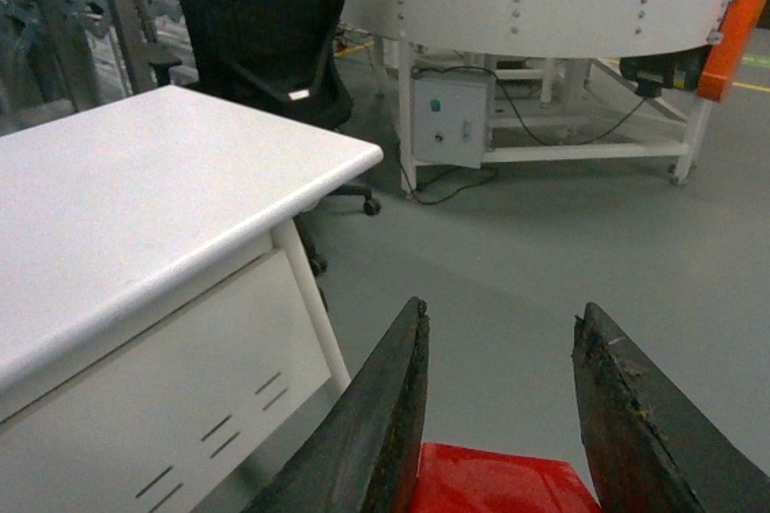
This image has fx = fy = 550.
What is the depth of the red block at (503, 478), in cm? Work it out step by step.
Real size ~ 2.8 cm
Edges: (416, 478), (580, 478)
Size in the image = 580 - 416 = 164 px
Distance from the camera = focal length * real size / size in the image = 550 * 2.8 / 164 = 9.4 cm
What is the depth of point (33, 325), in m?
0.461
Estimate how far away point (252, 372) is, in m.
0.804
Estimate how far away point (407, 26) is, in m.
1.764
